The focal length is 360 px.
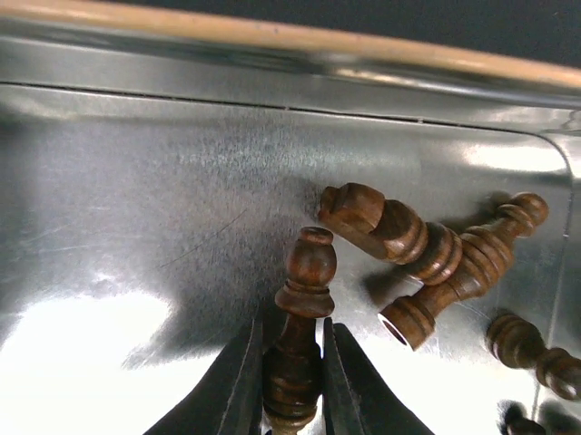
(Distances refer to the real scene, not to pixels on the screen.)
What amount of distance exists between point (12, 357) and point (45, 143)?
5.5 cm

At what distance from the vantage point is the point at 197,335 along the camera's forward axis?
0.320ft

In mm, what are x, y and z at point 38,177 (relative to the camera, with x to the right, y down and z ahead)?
(-61, -10, 84)

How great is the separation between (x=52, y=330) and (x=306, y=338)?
2.55 inches

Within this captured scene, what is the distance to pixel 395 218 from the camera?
0.281ft

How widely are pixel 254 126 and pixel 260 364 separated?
2.35 inches

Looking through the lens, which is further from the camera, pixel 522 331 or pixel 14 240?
pixel 522 331

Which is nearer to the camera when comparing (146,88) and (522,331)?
(146,88)

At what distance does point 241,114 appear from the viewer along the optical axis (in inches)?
3.56

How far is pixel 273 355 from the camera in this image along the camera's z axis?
88mm

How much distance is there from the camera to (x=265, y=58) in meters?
0.047

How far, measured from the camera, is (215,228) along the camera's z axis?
3.71 inches

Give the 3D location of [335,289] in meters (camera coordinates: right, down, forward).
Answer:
(0.013, 0.020, 0.104)

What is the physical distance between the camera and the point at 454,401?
0.390 ft

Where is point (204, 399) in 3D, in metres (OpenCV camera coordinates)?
(-0.014, 0.028, 0.056)

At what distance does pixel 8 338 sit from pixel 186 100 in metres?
0.074

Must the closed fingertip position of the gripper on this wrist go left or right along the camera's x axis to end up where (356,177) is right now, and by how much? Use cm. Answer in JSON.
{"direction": "right", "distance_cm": 1.7}

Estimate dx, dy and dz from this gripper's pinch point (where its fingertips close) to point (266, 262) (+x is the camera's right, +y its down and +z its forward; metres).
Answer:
(-0.008, -0.021, 0.002)

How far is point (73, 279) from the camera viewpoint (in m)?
0.089

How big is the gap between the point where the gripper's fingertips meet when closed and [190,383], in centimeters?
3.2

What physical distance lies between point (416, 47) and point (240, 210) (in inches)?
2.43

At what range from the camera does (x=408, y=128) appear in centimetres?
10.0

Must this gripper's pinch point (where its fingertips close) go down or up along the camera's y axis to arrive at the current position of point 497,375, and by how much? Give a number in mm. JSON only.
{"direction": "down", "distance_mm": 20}

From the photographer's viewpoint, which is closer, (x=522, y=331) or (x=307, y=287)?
(x=307, y=287)
